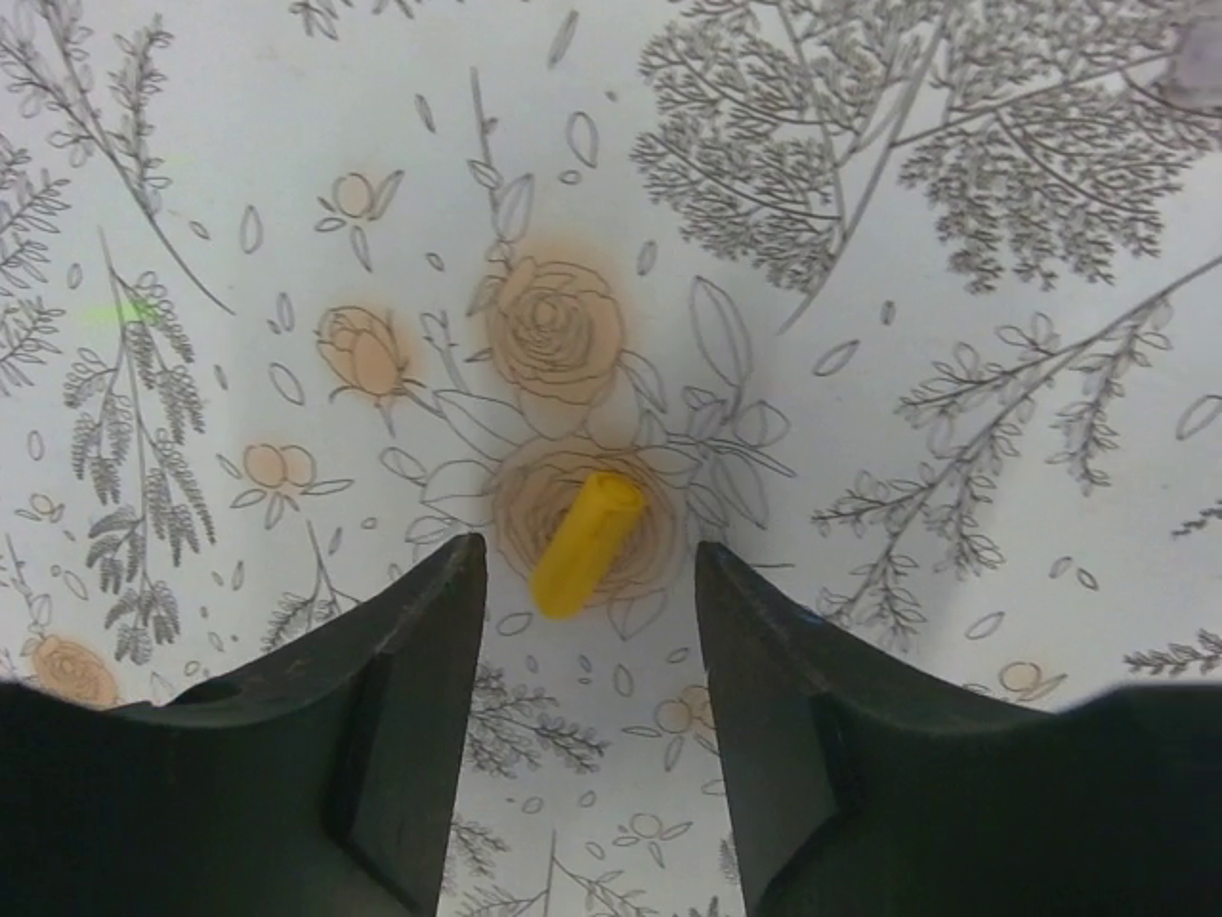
Please work out how wide the yellow cap at (608, 505) is. 1.2 cm.
How long is the yellow cap at (608, 505) from one end to the other? 3.3 cm.
Say the depth of the yellow cap at (608, 505). 14.6 cm.
